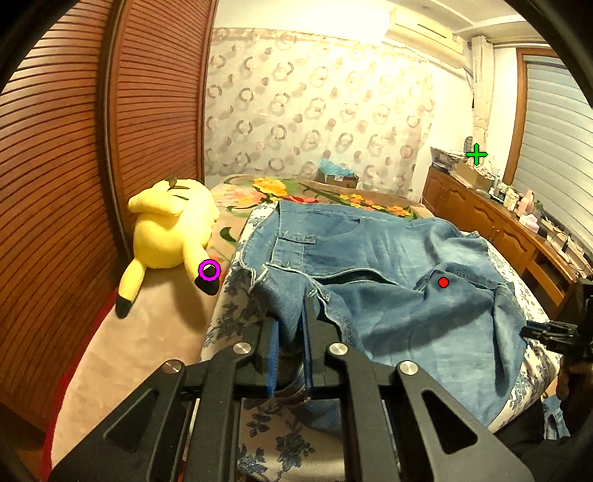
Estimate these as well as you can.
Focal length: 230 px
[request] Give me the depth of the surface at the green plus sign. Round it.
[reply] 57 inches
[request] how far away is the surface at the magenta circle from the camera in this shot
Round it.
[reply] 18 inches
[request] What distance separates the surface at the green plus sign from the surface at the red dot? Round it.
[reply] 85 inches
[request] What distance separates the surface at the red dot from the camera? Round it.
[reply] 9 inches
